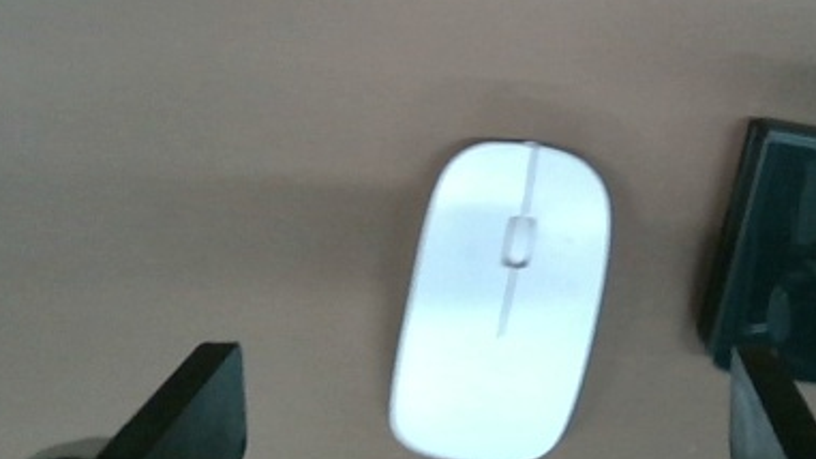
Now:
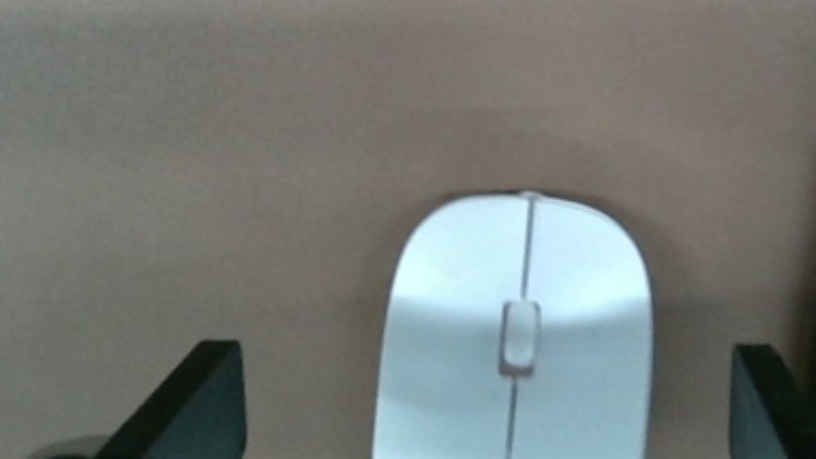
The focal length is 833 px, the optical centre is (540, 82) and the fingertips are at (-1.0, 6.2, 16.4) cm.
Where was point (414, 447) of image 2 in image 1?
[436, 313]
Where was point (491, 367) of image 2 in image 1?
[496, 261]
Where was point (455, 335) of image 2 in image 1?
[473, 238]
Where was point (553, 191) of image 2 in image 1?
[548, 143]
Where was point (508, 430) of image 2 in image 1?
[504, 303]
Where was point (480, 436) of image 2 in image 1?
[483, 308]
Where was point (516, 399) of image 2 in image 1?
[512, 283]
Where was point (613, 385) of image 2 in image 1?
[579, 279]
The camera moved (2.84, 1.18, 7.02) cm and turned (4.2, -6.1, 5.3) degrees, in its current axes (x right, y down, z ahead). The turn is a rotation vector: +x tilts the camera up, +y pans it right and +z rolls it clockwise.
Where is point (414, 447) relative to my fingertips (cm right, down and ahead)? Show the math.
Same point in image 1: (436, 313)
Lens distortion: small
With the camera's turn undone = (436, 313) rotated by (-4.2, 6.1, -5.3) degrees = (549, 383)
Disparity in x = 549 - 414 = 135 px
Pixels from centre = 549 - 540 = 9 px
Depth = (focal length * move right - pixels from centre * move ahead) / disparity = (833 * 2.84 - 9 * 7.02) / 135 = (2365.72 - 63.18) / 135 = 2302.54 / 135 = 17.1 cm
Right of the camera = (x - centre x) * depth / focal length = (414 - 540) * 17.1 / 833 = -2.6 cm
Down from the camera = (y - centre y) * depth / focal length = (447 - 82) * 17.1 / 833 = 7.5 cm
From the fingertips = (right, down, depth) - fingertips = (-2.6, 7.5, 17.1) - (-1.0, 6.2, 16.4) = (-1.6, 1.3, 0.7) cm
Between the fingers? maybe
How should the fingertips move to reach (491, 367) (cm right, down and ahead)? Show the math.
Same point in image 1: (496, 261)
Lens distortion: small
With the camera's turn undone = (496, 261) rotated by (-4.2, 6.1, -5.3) degrees = (605, 325)
Disparity in x = 605 - 491 = 114 px
Pixels from centre = 605 - 540 = 65 px
Depth = (focal length * move right - pixels from centre * move ahead) / disparity = (833 * 2.84 - 65 * 7.02) / 114 = (2365.72 - 456.3) / 114 = 1909.42 / 114 = 16.7 cm
Right of the camera = (x - centre x) * depth / focal length = (491 - 540) * 16.7 / 833 = -1.0 cm
Down from the camera = (y - centre y) * depth / focal length = (367 - 82) * 16.7 / 833 = 5.7 cm
From the fingertips = (right, down, depth) - fingertips = (-1.0, 5.7, 16.7) - (-1.0, 6.2, 16.4) = (0.0, -0.5, 0.3) cm
Between the fingers? yes
